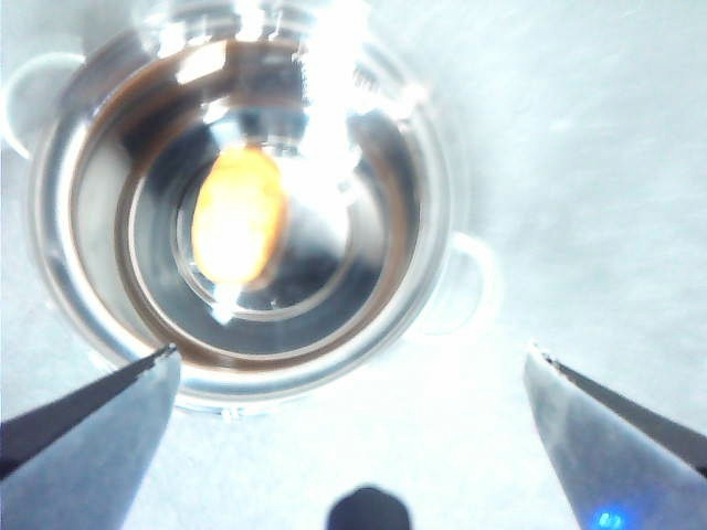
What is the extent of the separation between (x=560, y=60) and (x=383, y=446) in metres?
0.372

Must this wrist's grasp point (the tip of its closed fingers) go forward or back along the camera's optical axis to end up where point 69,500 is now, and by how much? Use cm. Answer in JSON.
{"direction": "back", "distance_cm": 4.9}

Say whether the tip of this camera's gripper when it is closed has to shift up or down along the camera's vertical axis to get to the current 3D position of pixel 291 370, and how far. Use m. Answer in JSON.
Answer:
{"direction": "down", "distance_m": 0.032}

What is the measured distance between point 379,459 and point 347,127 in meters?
0.254

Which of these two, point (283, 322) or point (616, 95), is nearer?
point (283, 322)

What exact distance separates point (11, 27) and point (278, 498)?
0.436 meters

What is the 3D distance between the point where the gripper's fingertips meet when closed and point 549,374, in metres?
0.047

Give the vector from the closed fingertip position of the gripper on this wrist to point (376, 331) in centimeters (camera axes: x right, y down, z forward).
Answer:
(0.8, 1.3, 14.5)

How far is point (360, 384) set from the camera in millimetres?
398

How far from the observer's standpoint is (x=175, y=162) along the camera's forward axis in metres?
0.331

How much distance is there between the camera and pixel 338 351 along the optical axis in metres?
0.275

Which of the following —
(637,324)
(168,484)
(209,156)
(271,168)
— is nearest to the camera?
(271,168)

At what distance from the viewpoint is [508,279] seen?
1.384ft

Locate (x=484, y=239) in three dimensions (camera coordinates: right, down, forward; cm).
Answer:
(10.4, -2.1, 42.4)

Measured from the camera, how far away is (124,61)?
0.870ft

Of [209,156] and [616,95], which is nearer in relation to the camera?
[209,156]

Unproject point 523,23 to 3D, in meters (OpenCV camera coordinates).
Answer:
(0.146, -0.218, 0.454)

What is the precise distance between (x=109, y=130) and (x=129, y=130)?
0.049 feet

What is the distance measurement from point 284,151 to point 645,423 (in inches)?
12.41

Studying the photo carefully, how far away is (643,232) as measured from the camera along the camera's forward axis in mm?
440

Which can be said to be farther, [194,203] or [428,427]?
[428,427]

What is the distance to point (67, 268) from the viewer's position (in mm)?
251

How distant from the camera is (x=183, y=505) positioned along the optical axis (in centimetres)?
37.4

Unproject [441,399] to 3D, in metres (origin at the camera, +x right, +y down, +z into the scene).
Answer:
(0.064, 0.110, 0.403)

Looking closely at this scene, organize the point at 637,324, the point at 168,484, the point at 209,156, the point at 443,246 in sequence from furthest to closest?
the point at 637,324 > the point at 168,484 > the point at 209,156 > the point at 443,246

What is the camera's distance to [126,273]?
0.973 ft

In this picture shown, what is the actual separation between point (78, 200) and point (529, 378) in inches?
9.54
